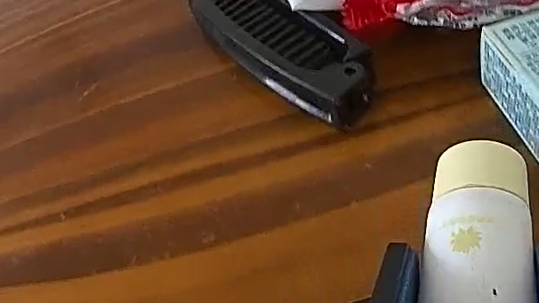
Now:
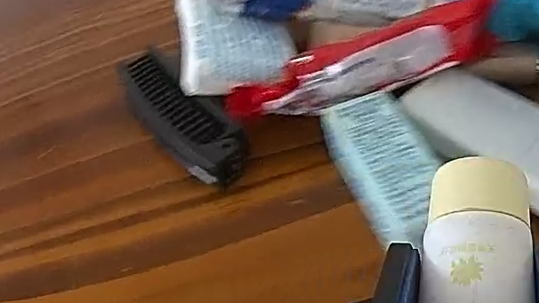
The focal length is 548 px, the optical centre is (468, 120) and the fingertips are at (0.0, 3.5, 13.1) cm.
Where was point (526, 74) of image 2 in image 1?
out of view
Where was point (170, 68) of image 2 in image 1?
out of view
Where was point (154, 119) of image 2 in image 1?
[241, 41]
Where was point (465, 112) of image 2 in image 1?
out of view
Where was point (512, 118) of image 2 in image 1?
out of view
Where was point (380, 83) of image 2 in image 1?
out of view
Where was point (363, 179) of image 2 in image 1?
out of view
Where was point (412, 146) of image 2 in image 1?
out of view
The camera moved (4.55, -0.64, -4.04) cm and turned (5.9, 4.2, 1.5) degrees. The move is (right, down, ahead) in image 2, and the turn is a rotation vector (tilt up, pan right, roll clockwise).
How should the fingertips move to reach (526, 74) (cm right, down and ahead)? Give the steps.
In image 1: out of view, so can't triangulate
Depth by eye ≈ 24.0 cm
Right of the camera = (x - centre x) × depth / focal length = (526 - 468) × 24.0 / 548 = 2.5 cm
Down from the camera = (y - centre y) × depth / focal length = (74 - 120) × 24.0 / 548 = -2.0 cm
From the fingertips = (right, down, depth) - fingertips = (2.5, -2.0, 24.0) - (0.0, 3.5, 13.1) = (2.5, -5.5, 10.9) cm
Is that point where the fingertips would close? no
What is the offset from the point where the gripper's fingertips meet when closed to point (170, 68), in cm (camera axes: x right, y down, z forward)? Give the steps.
In image 1: out of view, so can't triangulate
Depth by eye ≈ 22.4 cm
Right of the camera ≈ -13.7 cm
Down from the camera ≈ -2.4 cm
From the fingertips = (right, down, depth) - fingertips = (-13.7, -2.4, 22.4) - (0.0, 3.5, 13.1) = (-13.7, -5.9, 9.3) cm
Is that point where the fingertips would close? no
